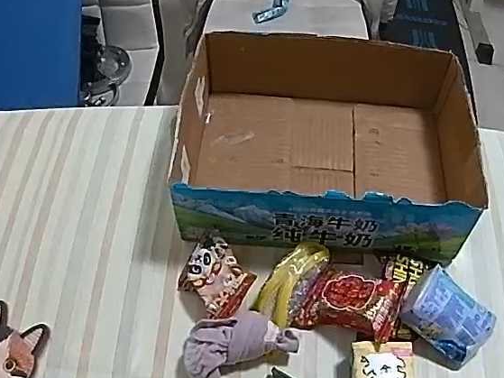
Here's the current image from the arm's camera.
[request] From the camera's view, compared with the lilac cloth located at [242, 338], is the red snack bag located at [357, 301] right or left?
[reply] right
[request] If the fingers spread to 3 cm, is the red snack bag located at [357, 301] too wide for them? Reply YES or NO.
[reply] YES
